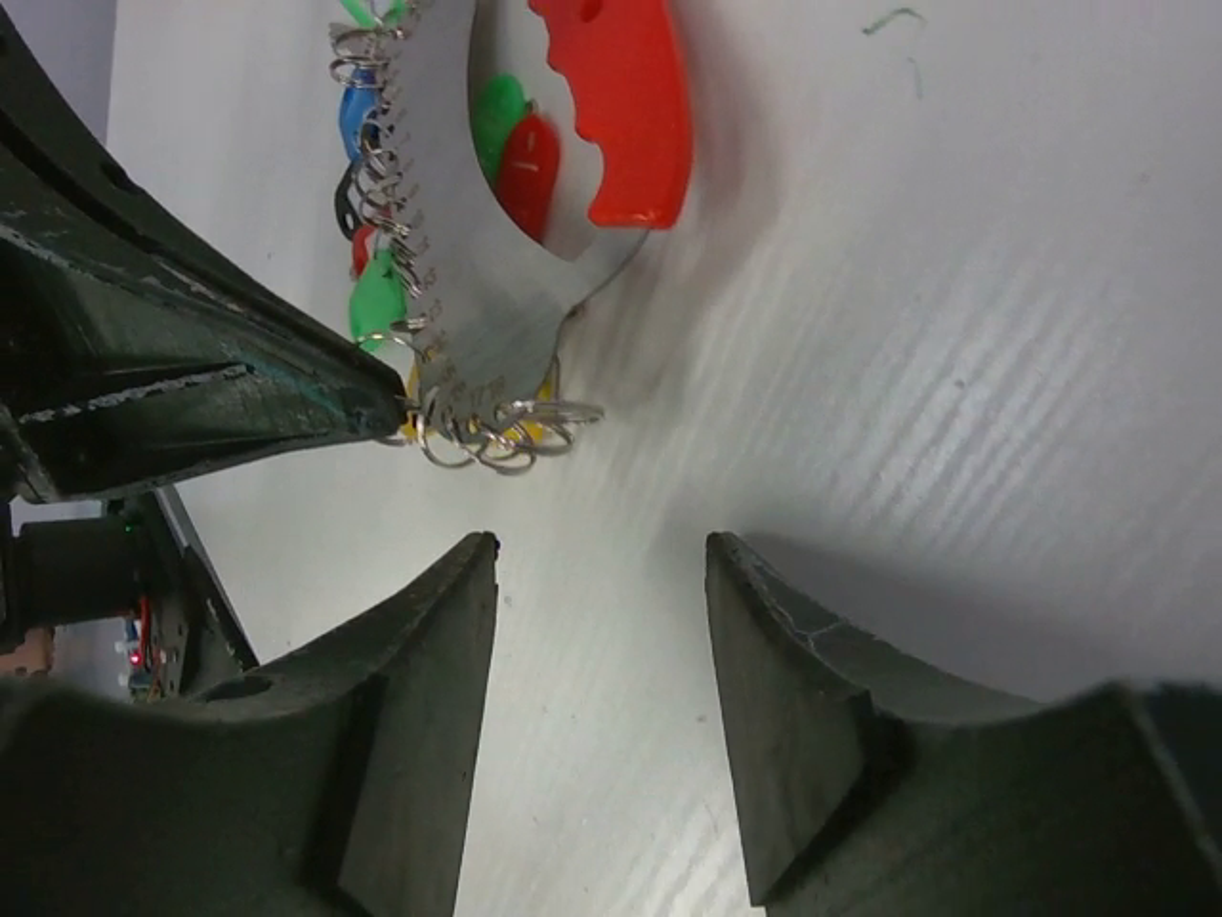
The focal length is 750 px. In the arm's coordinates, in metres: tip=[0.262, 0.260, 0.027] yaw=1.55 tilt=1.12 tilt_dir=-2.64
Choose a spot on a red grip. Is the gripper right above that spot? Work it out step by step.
Red grip: pixel (617, 56)
Where the gripper would land: (665, 538)
Gap right in the image: about 0.003 m
Gap up in the image: about 0.098 m
Image right, in the arm's axes = (cos(yaw), sin(yaw)) = (cos(1.55), sin(1.55)) = (0.021, 1.000)
Image up, in the arm's axes = (-sin(yaw), cos(yaw)) = (-1.000, 0.021)
Move = gap right * image right + gap up * image up = 0.003 * (0.021, 1.000) + 0.098 * (-1.000, 0.021) = (-0.098, 0.005) m
New position = tip + move = (0.262, 0.260) + (-0.098, 0.005) = (0.164, 0.265) m
Length of the move = sqrt((-0.098)^2 + 0.005^2) = 0.098 m
Lined up (within 0.02 m)? 0.098 >= 0.02, so no
